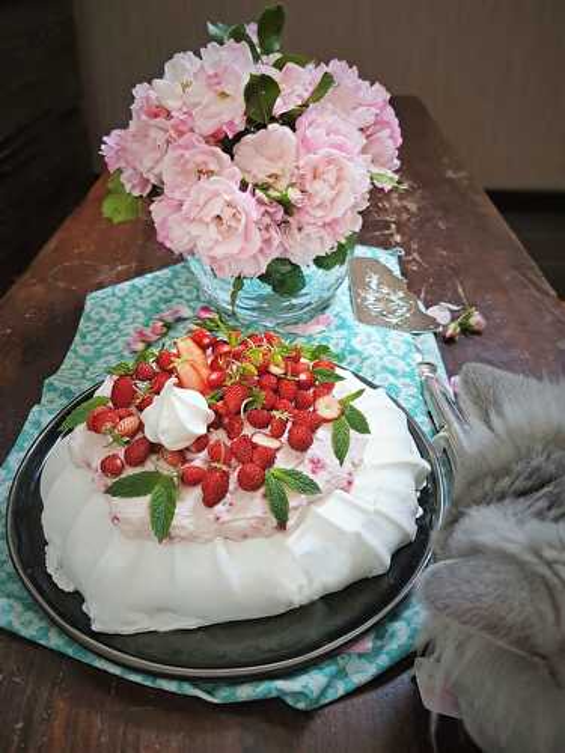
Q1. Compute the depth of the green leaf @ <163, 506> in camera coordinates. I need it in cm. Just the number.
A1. 60.5

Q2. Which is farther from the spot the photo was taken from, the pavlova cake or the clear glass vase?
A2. clear glass vase

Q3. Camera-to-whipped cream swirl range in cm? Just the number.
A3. 62.8

